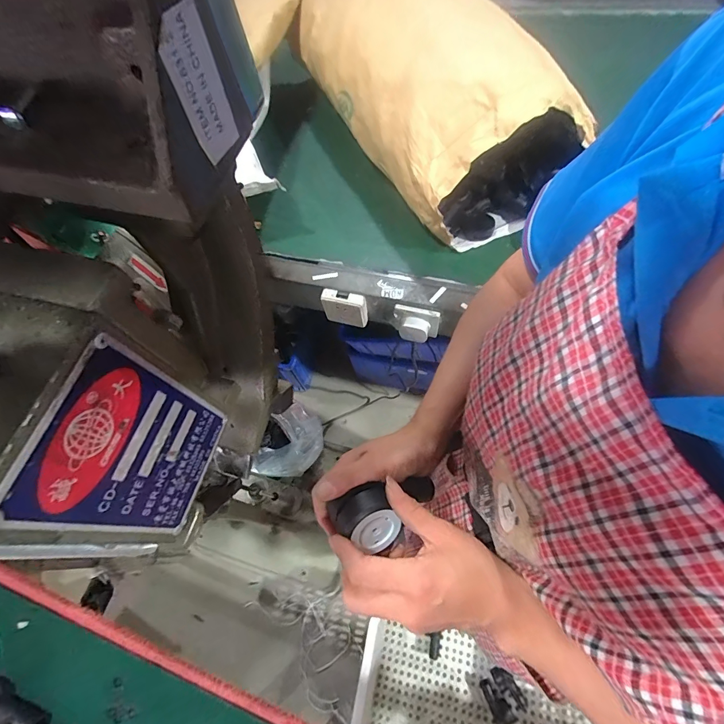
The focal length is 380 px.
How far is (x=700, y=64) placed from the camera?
196mm

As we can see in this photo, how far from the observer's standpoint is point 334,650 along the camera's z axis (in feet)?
3.74

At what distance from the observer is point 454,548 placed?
0.950ft

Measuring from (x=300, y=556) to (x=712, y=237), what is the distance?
4.132 feet

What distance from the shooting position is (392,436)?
35.4cm

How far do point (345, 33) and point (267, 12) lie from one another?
0.18 metres

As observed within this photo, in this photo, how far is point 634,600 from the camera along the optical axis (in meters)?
0.18

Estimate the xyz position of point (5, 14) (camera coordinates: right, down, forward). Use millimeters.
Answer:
(-135, -132, 144)

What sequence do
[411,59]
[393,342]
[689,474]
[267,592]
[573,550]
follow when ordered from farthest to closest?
[267,592] > [393,342] > [411,59] > [573,550] > [689,474]

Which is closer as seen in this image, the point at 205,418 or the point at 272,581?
the point at 205,418

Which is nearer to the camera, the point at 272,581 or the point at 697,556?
the point at 697,556

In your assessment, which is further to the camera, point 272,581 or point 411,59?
point 272,581

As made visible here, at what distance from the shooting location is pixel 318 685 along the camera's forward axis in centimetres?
109.9

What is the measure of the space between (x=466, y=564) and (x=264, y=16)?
3.667ft

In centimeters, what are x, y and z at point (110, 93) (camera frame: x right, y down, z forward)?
(-10.2, -10.9, 15.4)

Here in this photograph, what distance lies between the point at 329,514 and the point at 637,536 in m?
0.24

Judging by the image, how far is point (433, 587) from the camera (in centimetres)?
26.8

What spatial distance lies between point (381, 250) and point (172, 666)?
735 mm

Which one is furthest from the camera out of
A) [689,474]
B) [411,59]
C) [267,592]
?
[267,592]

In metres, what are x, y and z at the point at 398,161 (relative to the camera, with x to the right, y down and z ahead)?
(0.067, -0.370, 0.699)

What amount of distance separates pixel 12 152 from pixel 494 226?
77.0cm

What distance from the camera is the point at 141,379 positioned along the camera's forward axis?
165mm

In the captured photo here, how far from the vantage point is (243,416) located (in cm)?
28.4
